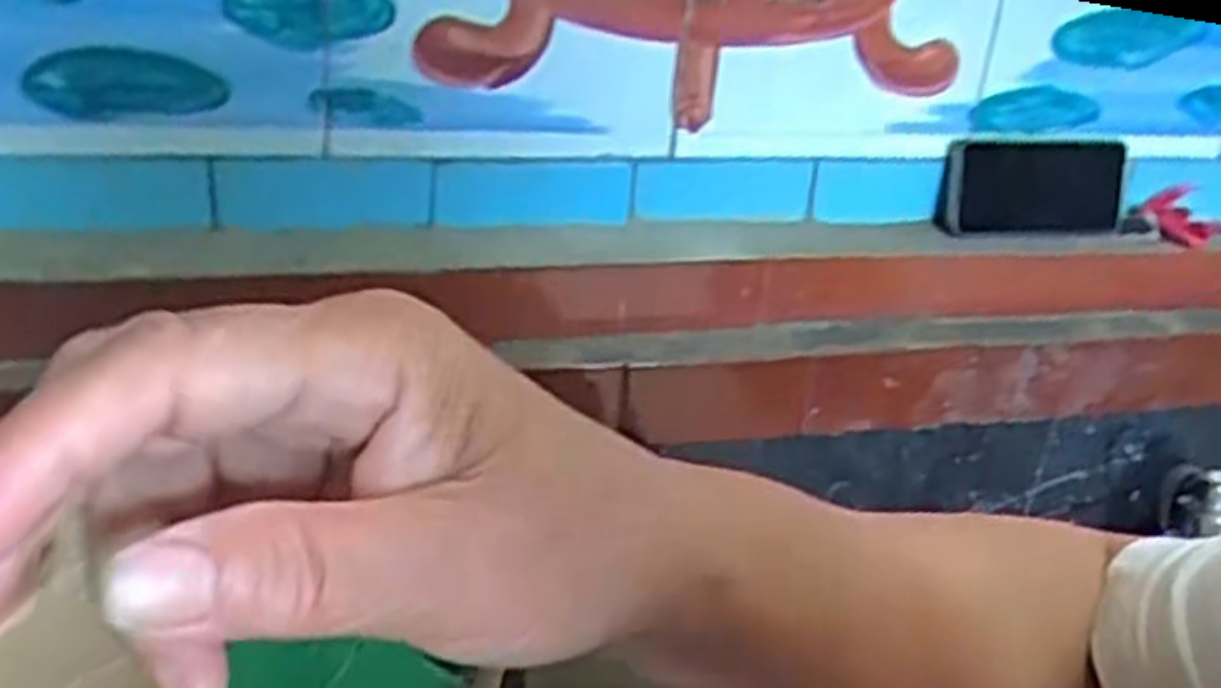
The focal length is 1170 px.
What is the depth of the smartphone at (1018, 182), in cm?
97.3
